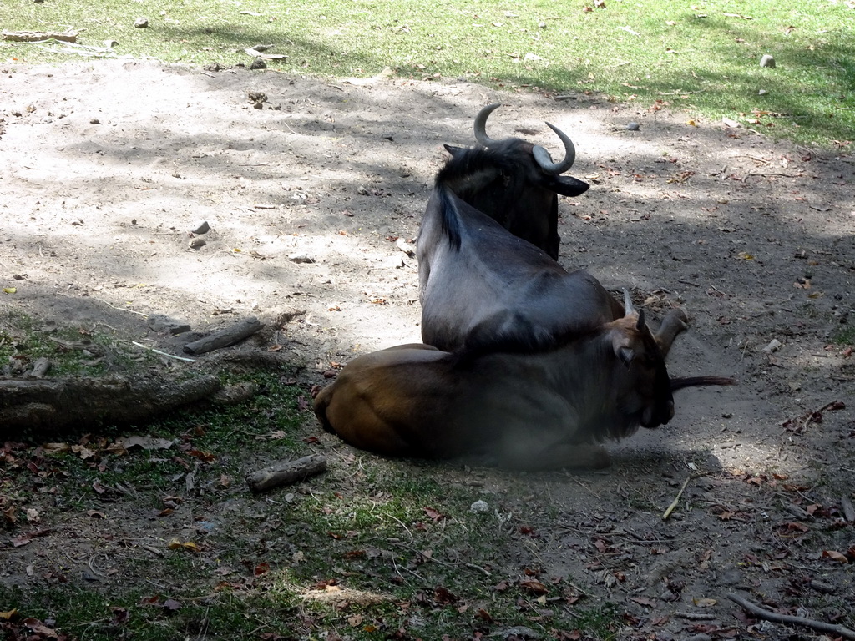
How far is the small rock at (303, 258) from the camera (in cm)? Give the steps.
Endpoints: (288, 259), (314, 258)
True size ≈ 23.4 cm
Apparent size = √((314 − 288)² + (259 − 258)²) = 26 px
Focal length ≈ 920 px
Distance from the camera = focal length × true size / apparent size = 920 × 23.4 / 26 = 828.0 cm
